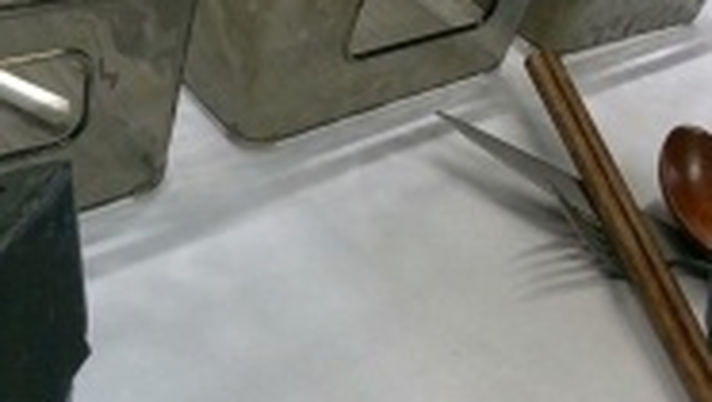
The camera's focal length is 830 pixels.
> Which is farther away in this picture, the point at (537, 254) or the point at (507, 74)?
The point at (507, 74).
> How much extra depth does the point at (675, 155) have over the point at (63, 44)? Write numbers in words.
One hundred twelve millimetres.
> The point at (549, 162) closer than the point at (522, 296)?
Nope.
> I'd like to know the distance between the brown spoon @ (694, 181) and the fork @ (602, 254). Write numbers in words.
Forty-four millimetres.
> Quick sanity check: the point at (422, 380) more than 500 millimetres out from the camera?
Nope.
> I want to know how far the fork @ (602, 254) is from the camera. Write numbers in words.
Two hundred ninety-seven millimetres.
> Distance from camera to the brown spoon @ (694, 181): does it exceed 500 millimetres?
Nope.
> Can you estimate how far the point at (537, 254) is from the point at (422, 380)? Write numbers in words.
Seventy-seven millimetres.
